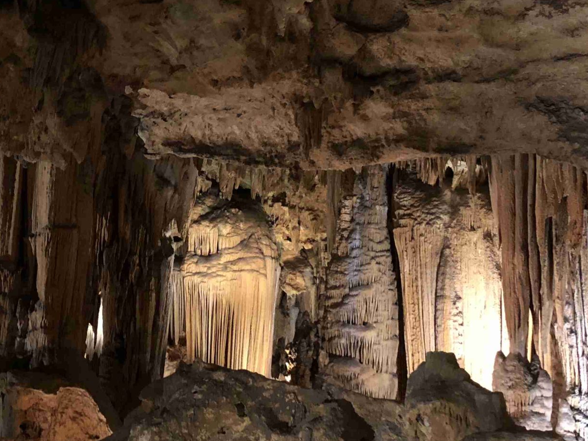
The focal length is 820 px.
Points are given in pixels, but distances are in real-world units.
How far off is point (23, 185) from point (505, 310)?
4322mm

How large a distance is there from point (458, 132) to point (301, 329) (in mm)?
4063

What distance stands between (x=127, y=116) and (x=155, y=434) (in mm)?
3340

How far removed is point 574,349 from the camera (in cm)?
612

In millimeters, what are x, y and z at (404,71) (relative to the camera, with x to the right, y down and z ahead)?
(730, -991, 5444)

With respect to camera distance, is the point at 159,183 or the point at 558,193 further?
the point at 159,183

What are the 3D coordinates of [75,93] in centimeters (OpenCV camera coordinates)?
(-153, -89, 562)

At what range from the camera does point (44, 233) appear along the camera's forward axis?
7024 mm

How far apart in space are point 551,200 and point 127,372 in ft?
13.7

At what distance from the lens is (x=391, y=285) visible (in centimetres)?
789

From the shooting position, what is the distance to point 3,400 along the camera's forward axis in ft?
21.2

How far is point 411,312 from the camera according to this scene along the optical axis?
7.55 m

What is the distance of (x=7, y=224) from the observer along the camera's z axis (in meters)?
7.27

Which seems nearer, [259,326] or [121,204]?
[121,204]

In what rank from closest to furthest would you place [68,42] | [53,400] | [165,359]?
[68,42]
[53,400]
[165,359]

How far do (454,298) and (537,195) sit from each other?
1.78 meters

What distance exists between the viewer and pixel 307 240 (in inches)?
350

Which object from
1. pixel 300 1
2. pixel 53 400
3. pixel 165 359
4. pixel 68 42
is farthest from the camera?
pixel 165 359

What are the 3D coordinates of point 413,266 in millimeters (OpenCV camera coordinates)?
(1085, 415, 7656)

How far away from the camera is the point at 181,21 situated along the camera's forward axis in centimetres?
473

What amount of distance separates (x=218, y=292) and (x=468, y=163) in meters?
3.04

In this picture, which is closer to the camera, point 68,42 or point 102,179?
point 68,42

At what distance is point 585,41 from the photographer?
16.2 ft
